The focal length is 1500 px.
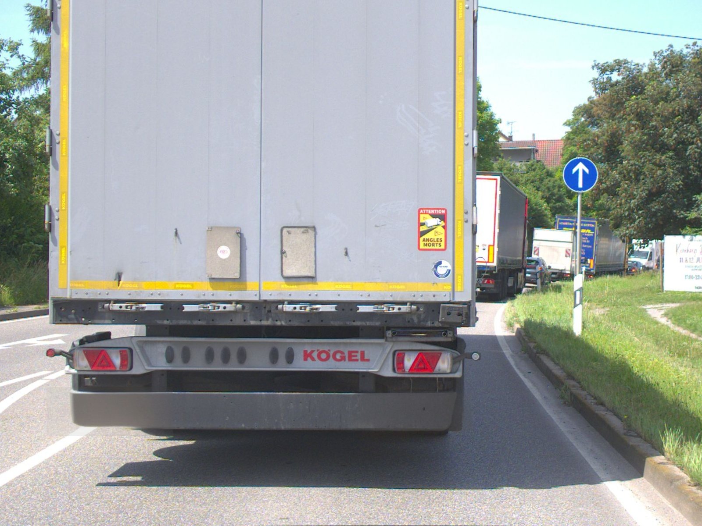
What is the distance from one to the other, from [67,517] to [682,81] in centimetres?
4651

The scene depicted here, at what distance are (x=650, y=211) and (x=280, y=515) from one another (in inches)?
1748

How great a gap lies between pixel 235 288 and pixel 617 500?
2.58 meters

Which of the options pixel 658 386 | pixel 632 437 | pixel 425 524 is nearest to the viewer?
pixel 425 524

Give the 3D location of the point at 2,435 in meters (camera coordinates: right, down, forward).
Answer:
(-2.68, 1.32, 11.64)

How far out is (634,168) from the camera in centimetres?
5164

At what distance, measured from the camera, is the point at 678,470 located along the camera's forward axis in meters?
9.19

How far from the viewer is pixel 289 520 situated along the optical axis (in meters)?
8.22

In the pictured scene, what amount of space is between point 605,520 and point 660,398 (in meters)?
4.95

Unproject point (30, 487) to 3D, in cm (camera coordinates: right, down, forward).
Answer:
(-198, 138, 932)

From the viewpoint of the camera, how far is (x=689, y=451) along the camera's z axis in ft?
30.6

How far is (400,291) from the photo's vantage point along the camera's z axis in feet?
28.8

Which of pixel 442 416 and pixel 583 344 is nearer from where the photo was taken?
pixel 442 416

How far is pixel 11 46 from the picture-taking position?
109 feet

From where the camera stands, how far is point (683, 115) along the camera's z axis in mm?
50475

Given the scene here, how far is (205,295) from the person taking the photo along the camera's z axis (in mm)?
8845

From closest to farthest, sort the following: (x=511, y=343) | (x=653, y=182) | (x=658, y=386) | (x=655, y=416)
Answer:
1. (x=655, y=416)
2. (x=658, y=386)
3. (x=511, y=343)
4. (x=653, y=182)

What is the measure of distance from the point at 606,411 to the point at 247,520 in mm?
5105

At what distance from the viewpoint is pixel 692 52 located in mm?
53167

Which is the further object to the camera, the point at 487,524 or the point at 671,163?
the point at 671,163

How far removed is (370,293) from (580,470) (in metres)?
2.28

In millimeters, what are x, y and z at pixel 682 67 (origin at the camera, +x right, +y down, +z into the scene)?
(11647, -6834, 52682)

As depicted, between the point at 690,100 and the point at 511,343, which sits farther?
the point at 690,100
